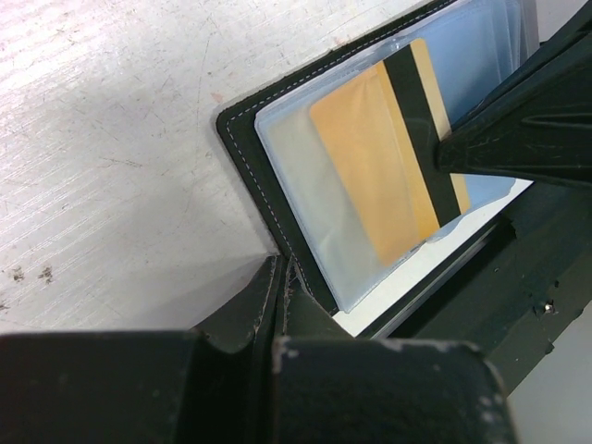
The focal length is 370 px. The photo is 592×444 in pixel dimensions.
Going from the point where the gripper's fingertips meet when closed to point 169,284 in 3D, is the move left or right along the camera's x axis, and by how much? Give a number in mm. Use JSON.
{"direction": "left", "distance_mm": 41}

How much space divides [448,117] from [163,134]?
0.391ft

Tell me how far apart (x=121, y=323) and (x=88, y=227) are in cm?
3.7

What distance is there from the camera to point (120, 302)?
0.127 metres

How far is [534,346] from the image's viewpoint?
0.920ft

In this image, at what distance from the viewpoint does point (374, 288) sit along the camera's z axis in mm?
174

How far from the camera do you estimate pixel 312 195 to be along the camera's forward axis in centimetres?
14.3

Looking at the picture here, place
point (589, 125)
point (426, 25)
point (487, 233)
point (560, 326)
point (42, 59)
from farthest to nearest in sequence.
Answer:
1. point (560, 326)
2. point (487, 233)
3. point (426, 25)
4. point (589, 125)
5. point (42, 59)

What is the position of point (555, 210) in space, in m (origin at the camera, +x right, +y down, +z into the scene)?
(0.180, -0.011, 0.248)

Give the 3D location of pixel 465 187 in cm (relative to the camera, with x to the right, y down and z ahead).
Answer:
(8.2, -1.9, 17.3)

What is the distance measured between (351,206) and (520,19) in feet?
0.384

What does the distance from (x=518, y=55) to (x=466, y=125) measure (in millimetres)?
57

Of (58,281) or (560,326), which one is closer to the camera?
(58,281)

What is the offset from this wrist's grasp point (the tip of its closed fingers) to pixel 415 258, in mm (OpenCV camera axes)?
(70, 0, 44)

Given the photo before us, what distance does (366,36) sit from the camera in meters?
0.143

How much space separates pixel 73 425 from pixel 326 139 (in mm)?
124

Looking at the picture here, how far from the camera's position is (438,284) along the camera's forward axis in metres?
0.221

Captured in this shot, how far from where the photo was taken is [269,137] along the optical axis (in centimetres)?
13.0

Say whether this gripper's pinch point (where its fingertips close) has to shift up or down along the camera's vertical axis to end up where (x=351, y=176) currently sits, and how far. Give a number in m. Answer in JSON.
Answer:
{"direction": "up", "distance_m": 0.037}

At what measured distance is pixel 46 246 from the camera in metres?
0.111

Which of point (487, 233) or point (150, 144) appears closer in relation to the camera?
point (150, 144)

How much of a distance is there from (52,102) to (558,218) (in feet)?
0.970

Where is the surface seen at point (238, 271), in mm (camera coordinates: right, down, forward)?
(-22, 18, 145)

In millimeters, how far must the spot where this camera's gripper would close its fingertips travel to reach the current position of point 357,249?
35

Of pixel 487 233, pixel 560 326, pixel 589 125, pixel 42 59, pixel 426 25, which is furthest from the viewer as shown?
pixel 560 326

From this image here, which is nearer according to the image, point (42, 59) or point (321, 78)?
point (42, 59)

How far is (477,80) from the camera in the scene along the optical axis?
16.0 centimetres
